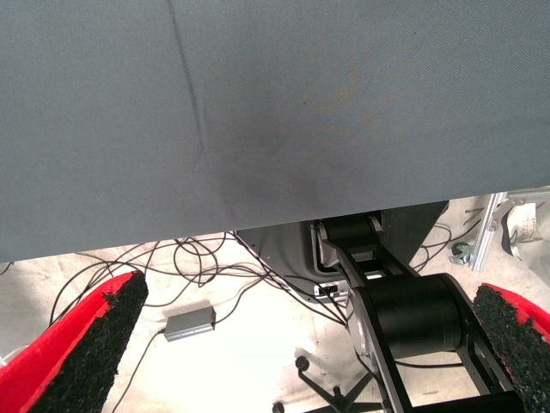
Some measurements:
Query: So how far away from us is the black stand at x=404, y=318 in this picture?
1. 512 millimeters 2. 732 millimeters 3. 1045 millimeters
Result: 1. 512 millimeters
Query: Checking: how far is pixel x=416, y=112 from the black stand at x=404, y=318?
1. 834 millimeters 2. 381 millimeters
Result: 2. 381 millimeters
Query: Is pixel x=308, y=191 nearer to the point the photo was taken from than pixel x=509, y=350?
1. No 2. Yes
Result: 1. No
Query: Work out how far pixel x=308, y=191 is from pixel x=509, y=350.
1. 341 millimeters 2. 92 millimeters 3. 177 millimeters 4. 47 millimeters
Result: 3. 177 millimeters
